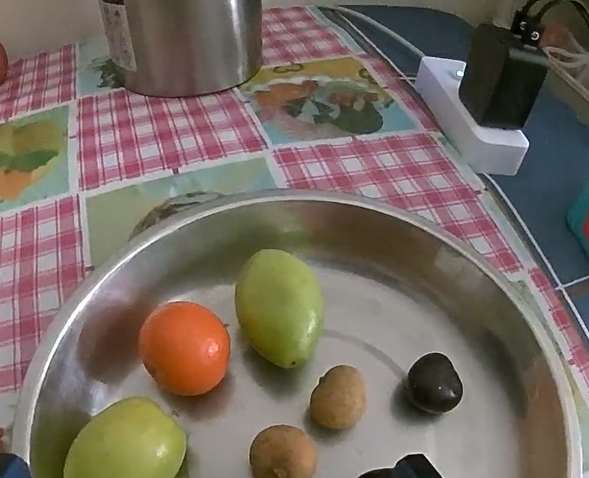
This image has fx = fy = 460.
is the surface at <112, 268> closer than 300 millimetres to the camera yes
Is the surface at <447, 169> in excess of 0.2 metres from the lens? yes
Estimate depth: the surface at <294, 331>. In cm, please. 18.1 centimetres
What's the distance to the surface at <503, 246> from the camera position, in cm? 26.4 centimetres
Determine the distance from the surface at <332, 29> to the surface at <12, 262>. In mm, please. 366 millimetres
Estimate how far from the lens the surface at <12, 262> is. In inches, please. 8.9 inches
